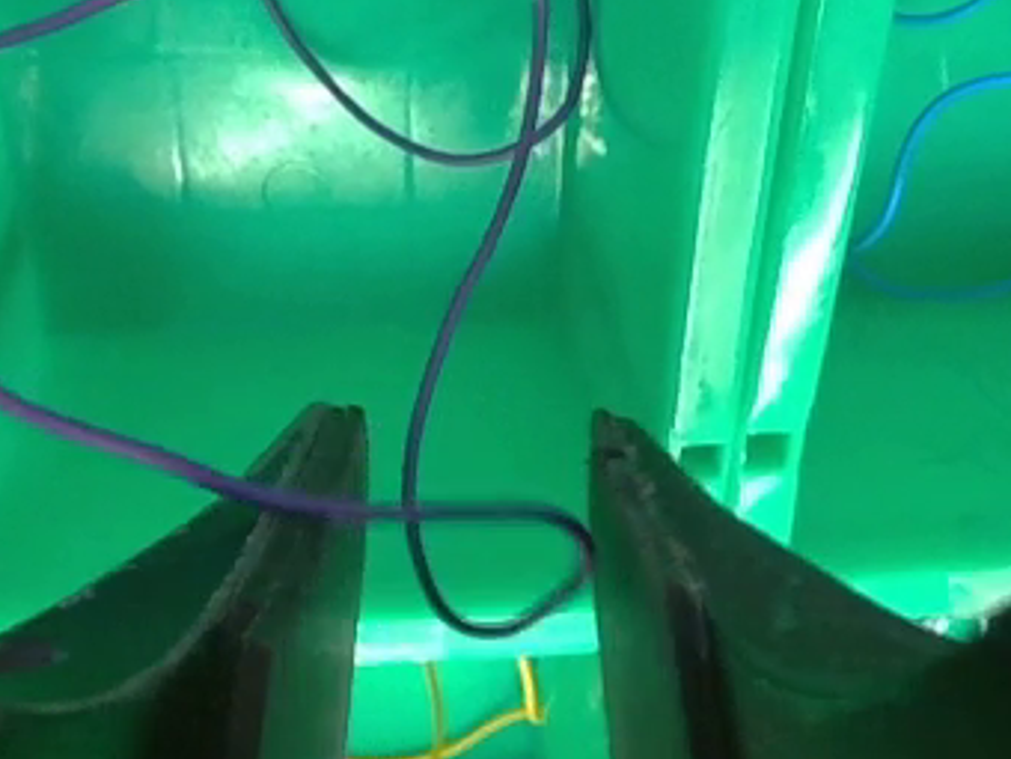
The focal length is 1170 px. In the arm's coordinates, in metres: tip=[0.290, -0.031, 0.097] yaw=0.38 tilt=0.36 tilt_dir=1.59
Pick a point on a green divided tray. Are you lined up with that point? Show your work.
Green divided tray: pixel (144, 218)
Going straight down, the gripper lands at: (420, 178)
Gap right in the picture ≈ -0.051 m
Gap up in the picture ≈ -0.006 m
Picture right, in the arm's axes = (cos(yaw), sin(yaw)) = (cos(0.38), sin(0.38)) = (0.929, 0.371)
Picture up, in the arm's axes = (-sin(yaw), cos(yaw)) = (-0.371, 0.929)
Move = gap right × picture right + gap up × picture up = -0.051 × (0.929, 0.371) + (-0.006) × (-0.371, 0.929) = (-0.045, -0.024) m
Target = tip + move = (0.290, -0.031) + (-0.045, -0.024) = (0.245, -0.055) m
Length of the move = √((-0.045)² + (-0.024)²) = 0.051 m
Lined up (within 0.02 m)? 0.051 ≥ 0.02, so no
